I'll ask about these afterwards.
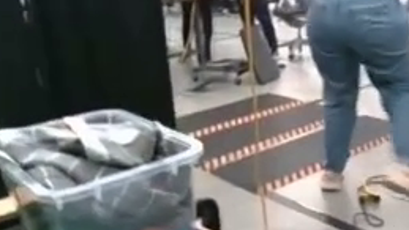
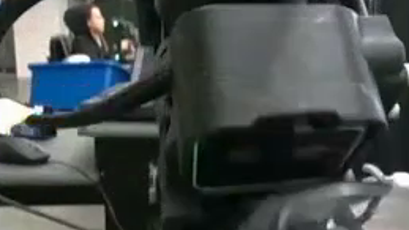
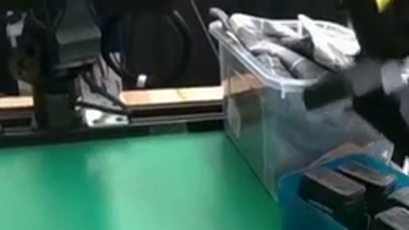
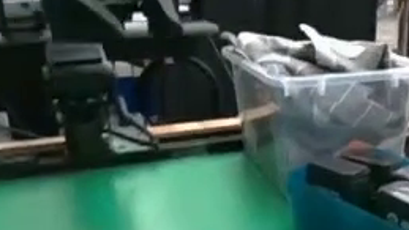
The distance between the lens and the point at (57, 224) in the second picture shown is 0.86 metres.
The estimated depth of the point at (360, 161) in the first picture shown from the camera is 2.89 metres.
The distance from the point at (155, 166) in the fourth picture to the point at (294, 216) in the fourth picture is 0.28 metres.
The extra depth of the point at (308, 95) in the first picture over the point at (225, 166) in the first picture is 1.24 metres.
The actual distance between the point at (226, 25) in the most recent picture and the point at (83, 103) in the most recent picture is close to 1.61 metres.
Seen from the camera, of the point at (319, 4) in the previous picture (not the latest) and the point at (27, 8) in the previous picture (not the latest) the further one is the point at (319, 4) in the previous picture (not the latest).
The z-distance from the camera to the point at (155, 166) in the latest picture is 0.73 metres.
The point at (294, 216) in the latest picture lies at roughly 0.50 metres from the camera.
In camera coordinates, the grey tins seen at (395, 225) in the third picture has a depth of 0.38 metres.
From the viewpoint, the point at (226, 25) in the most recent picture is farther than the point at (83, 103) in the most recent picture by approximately 1.55 metres.
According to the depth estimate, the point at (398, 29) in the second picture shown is 2.00 metres from the camera.
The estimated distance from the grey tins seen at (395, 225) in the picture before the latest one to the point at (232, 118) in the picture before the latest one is 0.33 metres.
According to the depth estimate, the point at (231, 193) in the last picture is 0.62 metres from the camera.
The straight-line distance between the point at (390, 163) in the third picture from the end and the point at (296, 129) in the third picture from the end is 2.11 metres.
